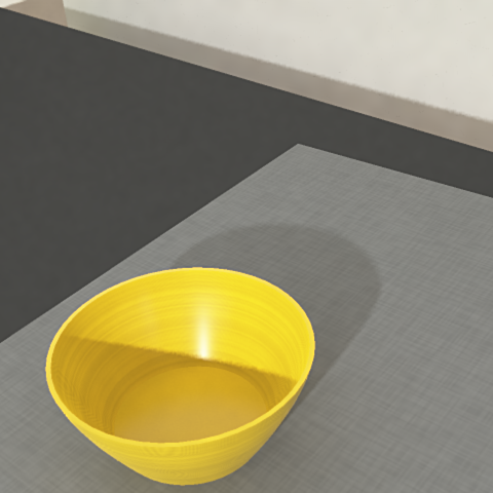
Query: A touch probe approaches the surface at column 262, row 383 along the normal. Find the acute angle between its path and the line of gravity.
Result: 60°
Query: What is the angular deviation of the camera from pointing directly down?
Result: 56°
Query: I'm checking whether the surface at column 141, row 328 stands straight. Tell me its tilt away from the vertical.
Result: 26°
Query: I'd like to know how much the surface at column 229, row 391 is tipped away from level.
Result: 0°
